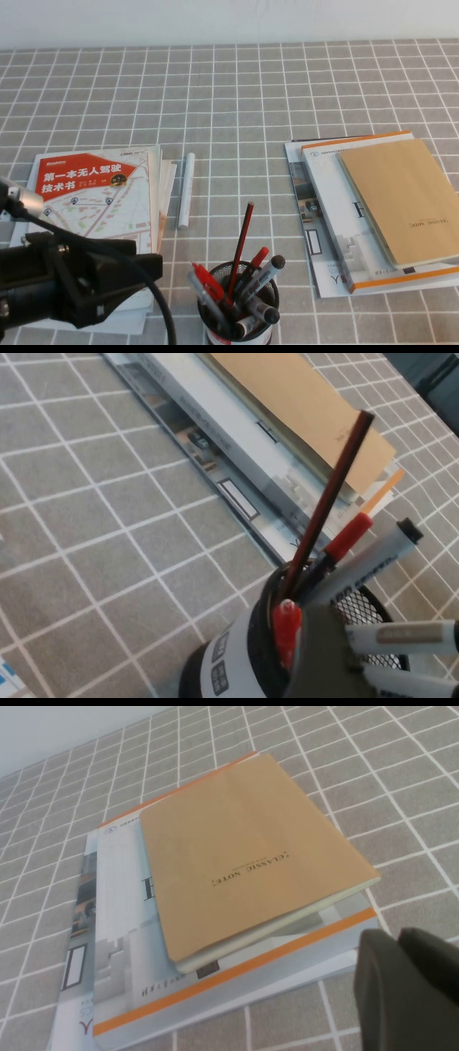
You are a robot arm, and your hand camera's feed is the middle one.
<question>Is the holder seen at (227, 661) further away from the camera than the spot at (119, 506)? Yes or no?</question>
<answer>No.</answer>
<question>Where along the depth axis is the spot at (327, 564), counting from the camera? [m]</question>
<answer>Approximately 0.252 metres.</answer>
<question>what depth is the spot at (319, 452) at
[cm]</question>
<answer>Around 45.2 centimetres.</answer>
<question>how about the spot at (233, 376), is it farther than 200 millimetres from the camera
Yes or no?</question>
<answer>Yes.</answer>
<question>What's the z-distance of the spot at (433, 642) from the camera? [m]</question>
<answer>Its depth is about 0.177 metres.</answer>
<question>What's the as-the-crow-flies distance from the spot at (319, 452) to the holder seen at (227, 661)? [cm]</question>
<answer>Around 25.6 centimetres, point to point.</answer>
